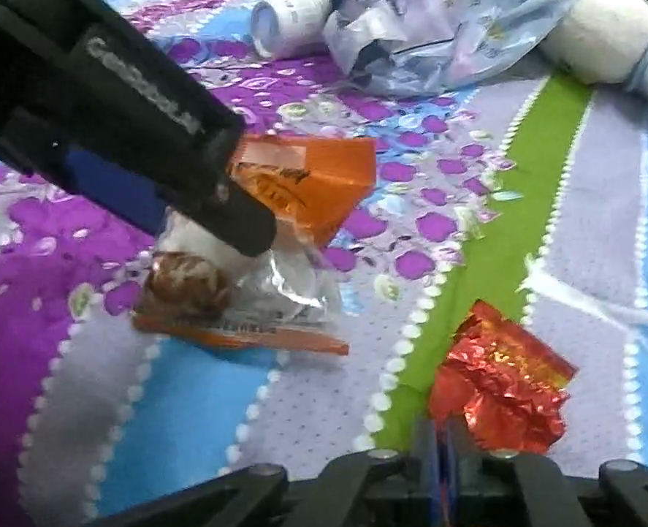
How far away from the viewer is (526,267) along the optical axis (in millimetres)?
270

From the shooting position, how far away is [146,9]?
52.6 centimetres

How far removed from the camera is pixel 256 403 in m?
0.20

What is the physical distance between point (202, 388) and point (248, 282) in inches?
1.79

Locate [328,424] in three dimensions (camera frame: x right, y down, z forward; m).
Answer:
(0.001, 0.059, 0.194)

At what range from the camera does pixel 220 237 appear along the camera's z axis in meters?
0.17

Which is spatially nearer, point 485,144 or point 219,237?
point 219,237

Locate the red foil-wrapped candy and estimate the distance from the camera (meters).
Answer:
(500, 385), 0.176 meters

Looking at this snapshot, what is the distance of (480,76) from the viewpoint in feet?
1.40

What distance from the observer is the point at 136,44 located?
0.10 metres

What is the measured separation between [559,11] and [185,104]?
1.417ft

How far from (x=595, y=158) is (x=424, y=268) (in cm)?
20.8

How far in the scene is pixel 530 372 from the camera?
0.18 metres

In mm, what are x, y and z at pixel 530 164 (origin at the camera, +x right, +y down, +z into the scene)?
(141, -71, 352)

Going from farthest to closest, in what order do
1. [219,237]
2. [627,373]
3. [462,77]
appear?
1. [462,77]
2. [627,373]
3. [219,237]

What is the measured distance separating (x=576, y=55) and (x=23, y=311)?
1.569ft

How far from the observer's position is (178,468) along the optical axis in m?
0.18

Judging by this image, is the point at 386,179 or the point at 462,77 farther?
the point at 462,77
